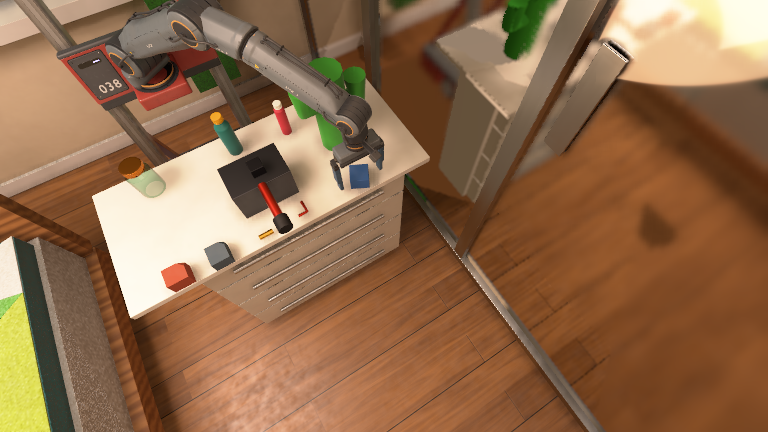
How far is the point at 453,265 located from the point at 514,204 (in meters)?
0.729

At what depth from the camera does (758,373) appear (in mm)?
772

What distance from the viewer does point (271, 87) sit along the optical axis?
2.464 metres

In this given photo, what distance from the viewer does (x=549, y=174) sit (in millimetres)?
1034

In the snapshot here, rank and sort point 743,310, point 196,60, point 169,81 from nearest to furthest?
point 743,310, point 169,81, point 196,60

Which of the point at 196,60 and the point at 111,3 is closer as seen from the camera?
the point at 196,60

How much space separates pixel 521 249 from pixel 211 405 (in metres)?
1.478

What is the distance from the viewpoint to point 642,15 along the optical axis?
0.633 m

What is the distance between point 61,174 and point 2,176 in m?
0.243

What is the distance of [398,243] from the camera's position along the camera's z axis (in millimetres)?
1921

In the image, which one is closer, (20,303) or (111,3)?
(20,303)

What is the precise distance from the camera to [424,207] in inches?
79.31

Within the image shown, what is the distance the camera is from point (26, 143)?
1.958 m

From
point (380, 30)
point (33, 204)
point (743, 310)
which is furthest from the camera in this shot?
point (33, 204)

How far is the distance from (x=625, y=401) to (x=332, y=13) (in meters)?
2.032

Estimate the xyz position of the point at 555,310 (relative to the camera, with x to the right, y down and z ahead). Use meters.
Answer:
(0.627, 0.346, 1.369)

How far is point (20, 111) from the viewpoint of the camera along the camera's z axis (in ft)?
5.992

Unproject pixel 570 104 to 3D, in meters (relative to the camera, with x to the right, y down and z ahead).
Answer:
(0.418, -0.250, 0.840)

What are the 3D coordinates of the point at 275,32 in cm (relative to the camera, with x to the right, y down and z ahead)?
(-64.6, -109.2, 222.7)

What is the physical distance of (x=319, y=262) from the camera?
1.545 meters

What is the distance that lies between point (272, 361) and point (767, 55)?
183.3 centimetres

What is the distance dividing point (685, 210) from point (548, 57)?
1.364ft

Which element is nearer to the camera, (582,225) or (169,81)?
(582,225)
